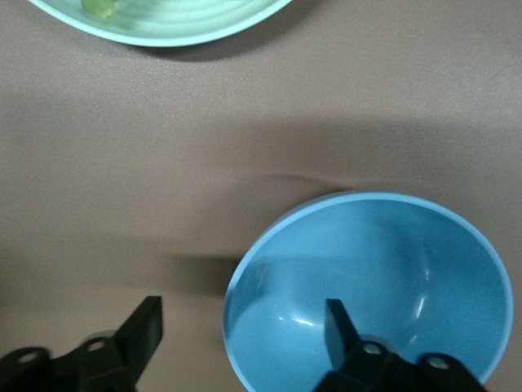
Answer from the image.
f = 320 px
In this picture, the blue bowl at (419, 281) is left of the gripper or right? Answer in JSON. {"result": "right"}
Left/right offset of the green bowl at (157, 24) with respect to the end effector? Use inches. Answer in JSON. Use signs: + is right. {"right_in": -1.7}
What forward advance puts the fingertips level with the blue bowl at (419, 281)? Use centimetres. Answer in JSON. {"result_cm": 2.7}
